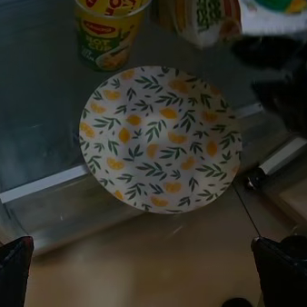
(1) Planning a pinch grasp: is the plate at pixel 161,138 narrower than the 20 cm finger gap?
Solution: Yes
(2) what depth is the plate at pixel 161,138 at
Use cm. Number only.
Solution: 32.9
